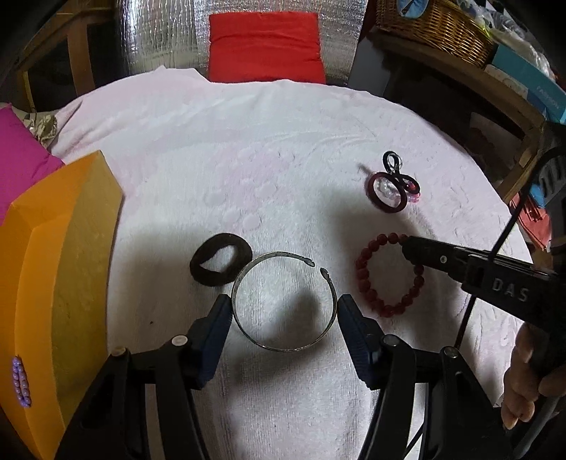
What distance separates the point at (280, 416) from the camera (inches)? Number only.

4.1

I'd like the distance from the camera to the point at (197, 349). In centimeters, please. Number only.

7.2

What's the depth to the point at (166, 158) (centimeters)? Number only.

23.2

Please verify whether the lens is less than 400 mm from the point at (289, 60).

No

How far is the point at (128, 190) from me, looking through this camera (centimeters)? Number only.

20.0

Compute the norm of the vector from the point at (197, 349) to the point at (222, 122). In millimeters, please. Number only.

317

